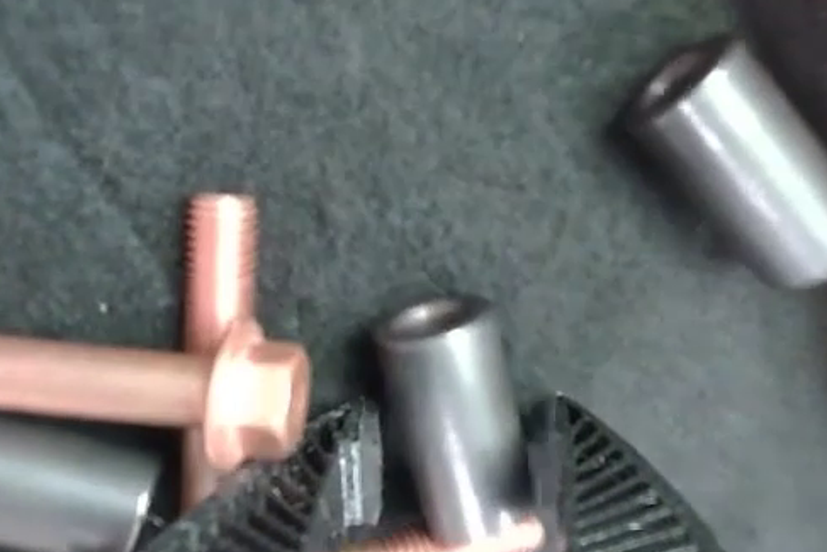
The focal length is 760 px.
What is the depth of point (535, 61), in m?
0.112
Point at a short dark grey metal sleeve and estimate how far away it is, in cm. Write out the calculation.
Location: (457, 439)
Opposite edges: (428, 299), (479, 539)
Size in the image = sqrt((479 - 428)**2 + (539 - 299)**2) = 245 px
True size ~ 3.7 cm
Depth = focal length * true size / size in the image = 760 * 3.7 / 245 = 11.5 cm
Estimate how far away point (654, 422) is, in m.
0.134
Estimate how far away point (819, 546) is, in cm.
14.5
